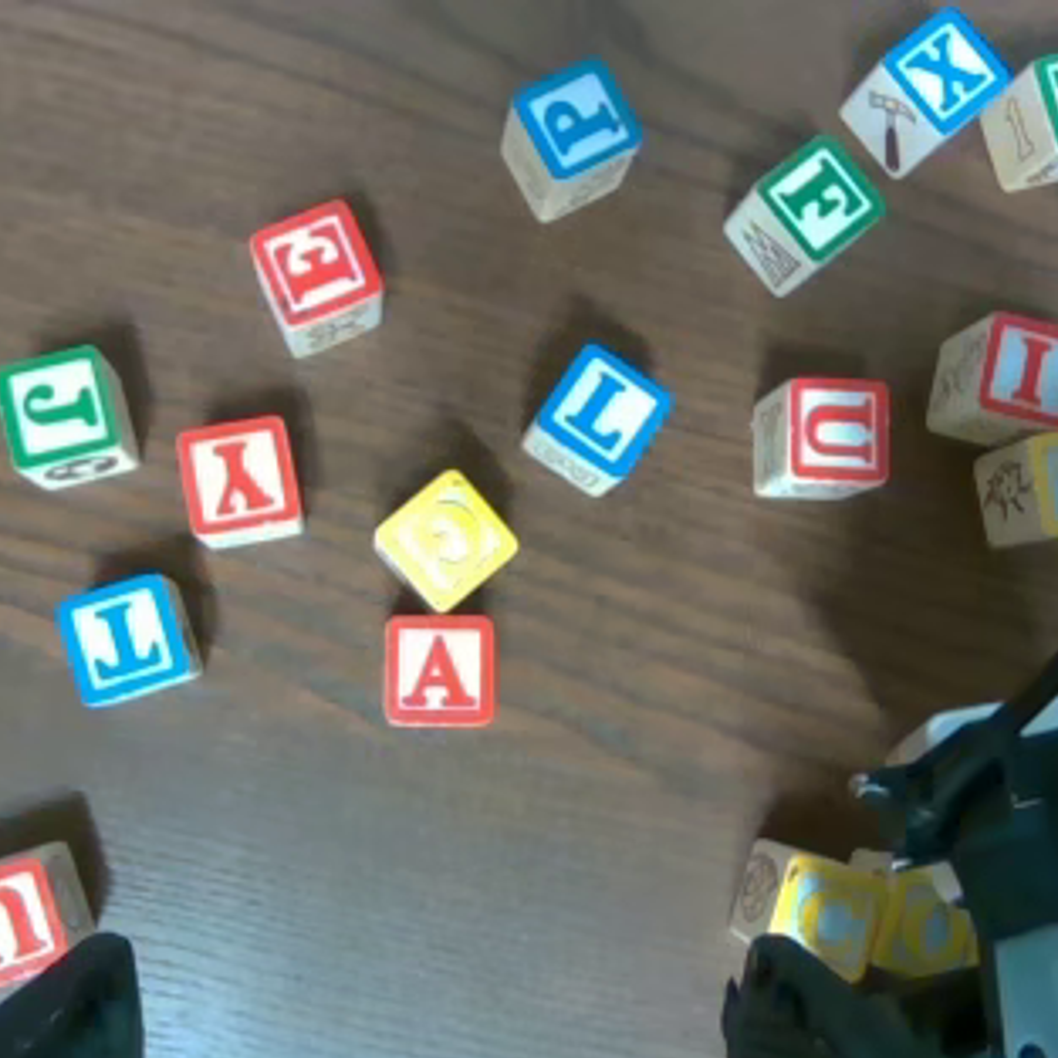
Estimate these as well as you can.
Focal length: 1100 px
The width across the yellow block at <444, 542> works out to 0.031 meters.
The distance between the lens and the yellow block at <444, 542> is 0.309 meters.
